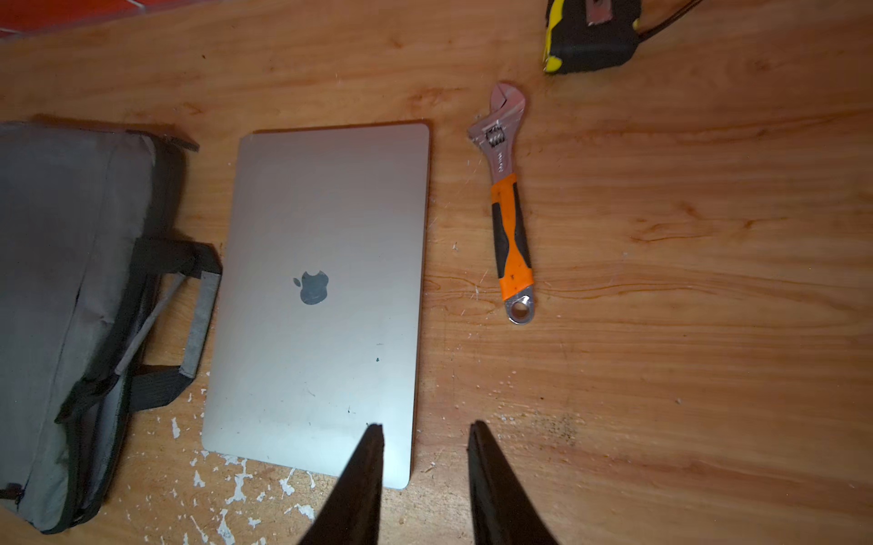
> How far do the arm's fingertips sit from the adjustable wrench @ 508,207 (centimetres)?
20.4 centimetres
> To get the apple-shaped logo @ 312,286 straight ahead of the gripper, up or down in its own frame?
Down
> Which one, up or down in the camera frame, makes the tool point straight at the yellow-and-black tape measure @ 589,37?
Up
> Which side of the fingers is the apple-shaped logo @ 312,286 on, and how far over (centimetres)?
11.9 centimetres to the left
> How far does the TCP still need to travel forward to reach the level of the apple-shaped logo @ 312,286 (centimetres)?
20.3 centimetres
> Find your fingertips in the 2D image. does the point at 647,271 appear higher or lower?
Higher
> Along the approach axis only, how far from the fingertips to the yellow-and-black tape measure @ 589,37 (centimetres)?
23.8 centimetres
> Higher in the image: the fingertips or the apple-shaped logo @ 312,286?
The apple-shaped logo @ 312,286
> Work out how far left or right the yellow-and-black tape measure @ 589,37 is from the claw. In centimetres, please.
12.8 centimetres to the right
